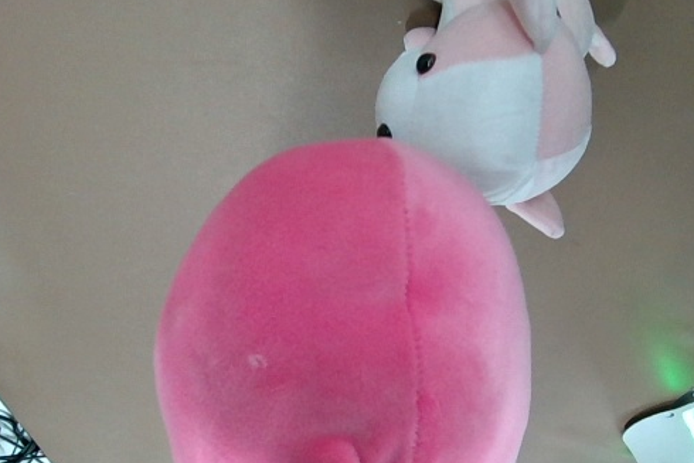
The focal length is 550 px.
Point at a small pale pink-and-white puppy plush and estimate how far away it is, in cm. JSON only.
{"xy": [496, 98], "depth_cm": 24.7}
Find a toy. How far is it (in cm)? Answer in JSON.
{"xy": [343, 337], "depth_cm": 18.0}
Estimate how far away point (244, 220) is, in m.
0.20
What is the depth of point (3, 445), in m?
0.83
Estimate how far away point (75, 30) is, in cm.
37.0
